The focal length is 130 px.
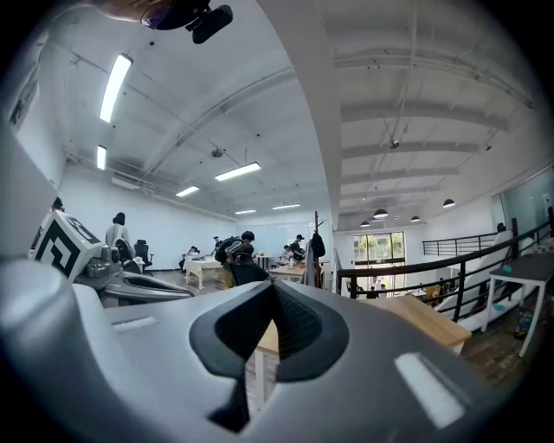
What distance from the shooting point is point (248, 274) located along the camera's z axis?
169.2 cm

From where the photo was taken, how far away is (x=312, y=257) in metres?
1.533

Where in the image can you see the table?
[428, 319]

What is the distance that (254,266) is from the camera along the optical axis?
170.4cm
